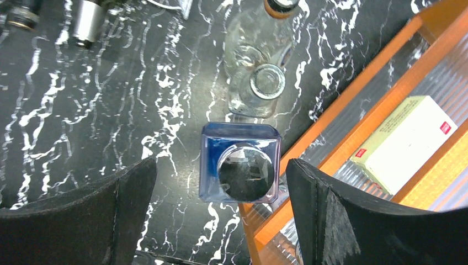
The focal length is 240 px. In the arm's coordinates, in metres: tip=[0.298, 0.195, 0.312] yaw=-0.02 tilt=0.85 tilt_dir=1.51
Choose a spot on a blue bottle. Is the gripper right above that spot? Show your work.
Blue bottle: at (239, 165)
Going straight down, the gripper lands at: (221, 163)
Offset right in the image ~ 0.011 m
Offset up in the image ~ -0.002 m
Image right, in the arm's axes = (cos(yaw), sin(yaw)) = (cos(-0.02), sin(-0.02)) = (1.000, -0.020)
Image up, in the arm's axes = (-sin(yaw), cos(yaw)) = (0.020, 1.000)
Move = offset right * image right + offset up * image up = 0.011 * (1.000, -0.020) + (-0.002) * (0.020, 1.000) = (0.011, -0.002) m
Goal = tip + move = (0.298, 0.195) + (0.011, -0.002) = (0.309, 0.193) m
Distance to move = sqrt(0.011**2 + (-0.002)**2) = 0.011 m
Lined up (within 0.02 m)? 0.011 < 0.02, so yes
